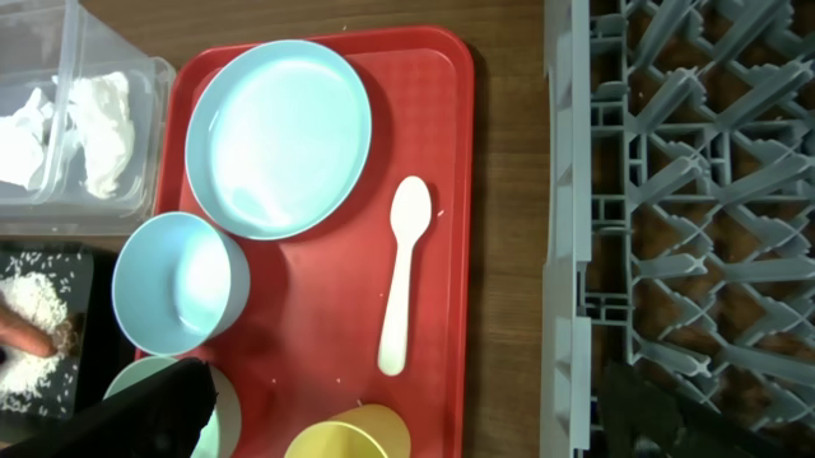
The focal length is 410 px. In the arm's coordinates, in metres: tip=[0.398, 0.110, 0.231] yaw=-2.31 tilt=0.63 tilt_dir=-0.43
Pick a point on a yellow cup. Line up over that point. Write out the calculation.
Yellow cup: pixel (366, 433)
Spot straight below the gripper: (468, 322)
Error right in the image ≈ -0.060 m
Error up in the image ≈ -0.065 m
Image right, in the arm's axes = (cos(yaw), sin(yaw)) = (cos(-2.31), sin(-2.31)) = (-0.674, -0.739)
Image up, in the arm's axes = (-sin(yaw), cos(yaw)) = (0.739, -0.674)
Move = error right * image right + error up * image up = -0.060 * (-0.674, -0.739) + (-0.065) * (0.739, -0.674) = (-0.008, 0.088) m
New position = tip + move = (0.398, 0.110) + (-0.008, 0.088) = (0.390, 0.198) m
Distance to move = sqrt((-0.008)^2 + 0.088^2) = 0.088 m
Already lined up (within 0.02 m)? 0.088 >= 0.02, so no
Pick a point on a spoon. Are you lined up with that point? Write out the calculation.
Spoon: pixel (411, 209)
Spot straight below the gripper: (468, 322)
Error right in the image ≈ -0.045 m
Error up in the image ≈ 0.089 m
Image right, in the arm's axes = (cos(yaw), sin(yaw)) = (cos(-2.31), sin(-2.31)) = (-0.674, -0.739)
Image up, in the arm's axes = (-sin(yaw), cos(yaw)) = (0.739, -0.674)
Move = error right * image right + error up * image up = -0.045 * (-0.674, -0.739) + 0.089 * (0.739, -0.674) = (0.096, -0.027) m
New position = tip + move = (0.398, 0.110) + (0.096, -0.027) = (0.494, 0.083) m
Distance to move = sqrt(0.096^2 + (-0.027)^2) = 0.100 m
Lined up (within 0.02 m)? 0.100 >= 0.02, so no
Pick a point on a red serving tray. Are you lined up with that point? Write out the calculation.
Red serving tray: pixel (296, 351)
Spot straight below the gripper: (468, 322)
Error right in the image ≈ -0.148 m
Error up in the image ≈ -0.029 m
Image right, in the arm's axes = (cos(yaw), sin(yaw)) = (cos(-2.31), sin(-2.31)) = (-0.674, -0.739)
Image up, in the arm's axes = (-sin(yaw), cos(yaw)) = (0.739, -0.674)
Move = error right * image right + error up * image up = -0.148 * (-0.674, -0.739) + (-0.029) * (0.739, -0.674) = (0.078, 0.129) m
New position = tip + move = (0.398, 0.110) + (0.078, 0.129) = (0.476, 0.239) m
Distance to move = sqrt(0.078^2 + 0.129^2) = 0.151 m
Lined up (within 0.02 m)? 0.151 >= 0.02, so no
